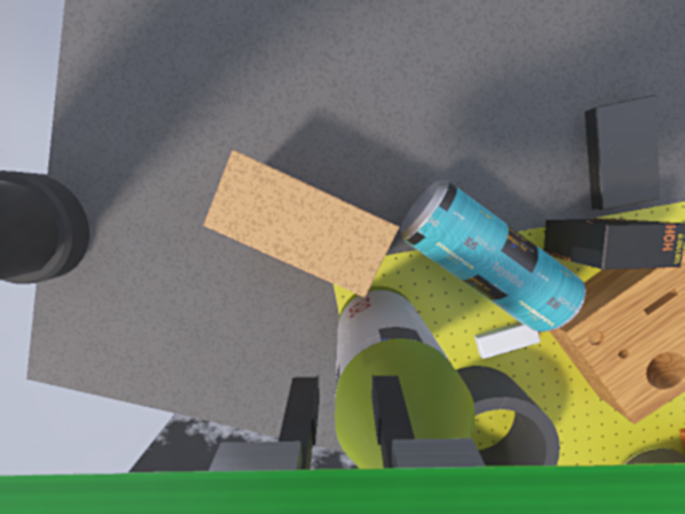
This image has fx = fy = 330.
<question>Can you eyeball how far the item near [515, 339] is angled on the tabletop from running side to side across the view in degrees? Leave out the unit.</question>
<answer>18</answer>
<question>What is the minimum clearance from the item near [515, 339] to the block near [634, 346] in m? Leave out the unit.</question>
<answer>0.007</answer>
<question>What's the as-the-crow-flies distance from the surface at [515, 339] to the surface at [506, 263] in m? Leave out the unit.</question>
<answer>0.094</answer>
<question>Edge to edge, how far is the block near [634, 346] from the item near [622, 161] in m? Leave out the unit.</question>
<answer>0.035</answer>
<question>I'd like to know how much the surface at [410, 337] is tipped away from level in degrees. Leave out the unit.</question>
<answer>90</answer>
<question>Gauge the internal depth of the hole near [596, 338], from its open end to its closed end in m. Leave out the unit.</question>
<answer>0.003</answer>
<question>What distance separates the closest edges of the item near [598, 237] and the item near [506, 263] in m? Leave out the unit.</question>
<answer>0.004</answer>
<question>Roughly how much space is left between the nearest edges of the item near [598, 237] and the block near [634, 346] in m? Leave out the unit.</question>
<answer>0.012</answer>
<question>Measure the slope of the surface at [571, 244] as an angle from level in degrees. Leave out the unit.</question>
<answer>90</answer>
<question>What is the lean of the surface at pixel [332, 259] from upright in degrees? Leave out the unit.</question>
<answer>90</answer>
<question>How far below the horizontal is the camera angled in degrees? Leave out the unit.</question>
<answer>80</answer>
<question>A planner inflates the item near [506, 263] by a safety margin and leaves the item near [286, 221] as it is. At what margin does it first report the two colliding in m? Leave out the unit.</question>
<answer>0.011</answer>
